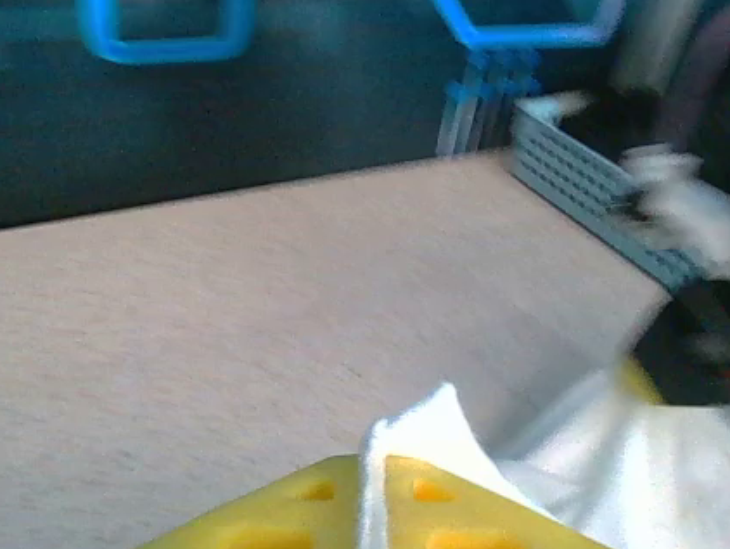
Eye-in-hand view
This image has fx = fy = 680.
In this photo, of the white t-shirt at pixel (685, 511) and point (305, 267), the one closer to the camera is the white t-shirt at pixel (685, 511).
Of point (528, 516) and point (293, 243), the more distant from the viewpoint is point (293, 243).
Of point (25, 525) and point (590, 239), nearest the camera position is point (25, 525).
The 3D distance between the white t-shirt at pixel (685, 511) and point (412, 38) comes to 49.0 centimetres.
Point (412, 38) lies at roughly 68.1 centimetres from the camera.
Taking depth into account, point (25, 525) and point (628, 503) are 34.9 centimetres apart.
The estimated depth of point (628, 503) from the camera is 40.5 centimetres.
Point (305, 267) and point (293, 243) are 3.7 centimetres apart.
